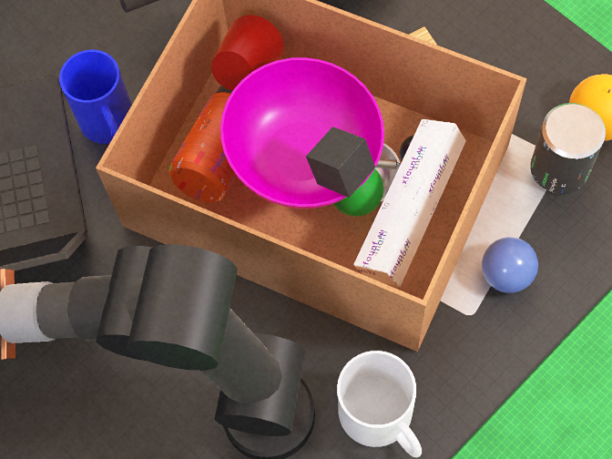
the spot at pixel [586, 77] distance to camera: 1.5 m.
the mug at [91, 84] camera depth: 1.5 m.
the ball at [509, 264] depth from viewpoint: 1.4 m.
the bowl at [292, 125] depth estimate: 1.4 m.
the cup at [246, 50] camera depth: 1.4 m.
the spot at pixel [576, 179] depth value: 1.4 m.
